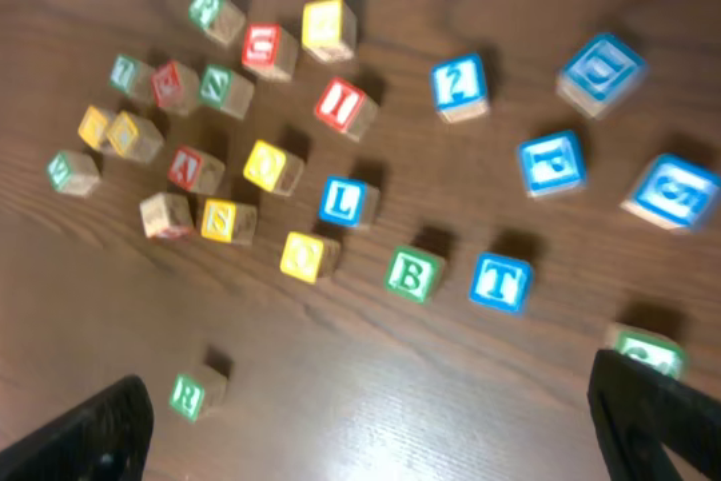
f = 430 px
If detections are sorted by top-left-origin y in ascending order, which comes first, the yellow cube at (310, 254) or the block at (604, 72)?
the block
Should a planner that only sees the left half of the picture be able to grasp the block at (604, 72)?
no
A curtain drawn across the picture starting from the left side would cover which first, the block at (604, 72) or the yellow cube at (310, 254)?
the yellow cube
